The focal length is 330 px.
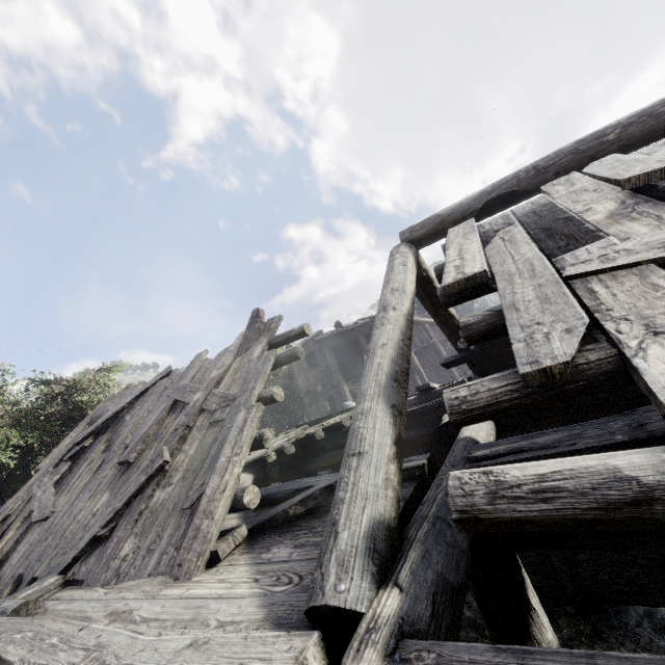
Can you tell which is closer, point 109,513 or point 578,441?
point 578,441

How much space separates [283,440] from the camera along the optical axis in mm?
7969

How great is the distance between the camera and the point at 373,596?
5.30ft

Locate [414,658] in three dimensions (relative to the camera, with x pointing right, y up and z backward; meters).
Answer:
(0.31, -1.22, -1.24)

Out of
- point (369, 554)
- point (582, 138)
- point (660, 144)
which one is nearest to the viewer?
point (369, 554)

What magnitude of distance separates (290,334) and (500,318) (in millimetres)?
4002

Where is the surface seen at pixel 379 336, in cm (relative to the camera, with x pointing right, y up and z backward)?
(49, -4, -345)

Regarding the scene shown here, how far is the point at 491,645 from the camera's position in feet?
3.85

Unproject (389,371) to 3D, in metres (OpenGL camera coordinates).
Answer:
(0.50, -0.35, -2.95)

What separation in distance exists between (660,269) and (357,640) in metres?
2.33

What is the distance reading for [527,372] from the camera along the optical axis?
164 centimetres

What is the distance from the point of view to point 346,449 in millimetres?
2451

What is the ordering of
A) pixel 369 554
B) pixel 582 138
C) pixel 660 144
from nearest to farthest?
pixel 369 554, pixel 660 144, pixel 582 138

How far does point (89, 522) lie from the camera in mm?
4844

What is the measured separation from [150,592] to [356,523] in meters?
2.46

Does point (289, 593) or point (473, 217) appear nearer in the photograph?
point (289, 593)

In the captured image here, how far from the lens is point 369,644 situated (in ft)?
4.33

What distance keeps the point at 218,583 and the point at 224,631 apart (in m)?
0.77

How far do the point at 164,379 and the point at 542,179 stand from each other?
8306mm

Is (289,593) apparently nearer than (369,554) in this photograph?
No

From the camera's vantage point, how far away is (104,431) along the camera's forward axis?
7.59 meters

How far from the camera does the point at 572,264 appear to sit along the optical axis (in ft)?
7.34

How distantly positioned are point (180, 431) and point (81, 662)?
304cm
